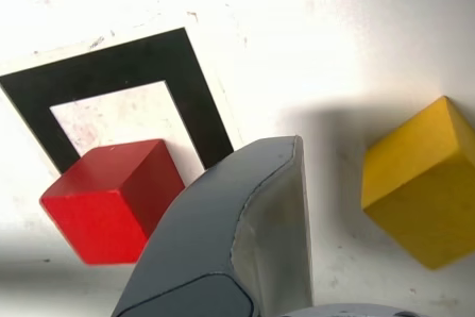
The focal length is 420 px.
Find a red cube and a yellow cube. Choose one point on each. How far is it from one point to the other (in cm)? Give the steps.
Red cube: at (108, 196), depth ≈ 16.1 cm
Yellow cube: at (440, 184), depth ≈ 13.6 cm
Offset in the image plane ≈ 12.1 cm
Depth offset = 16.1 − 13.6 = 2.5 cm
Total distance = √(offset in the image plane² + depth offset²) = √(12.1² + 2.5²) = 12.4 cm
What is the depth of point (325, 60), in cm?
15.9
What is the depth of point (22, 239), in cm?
25.0
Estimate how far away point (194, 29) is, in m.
0.159
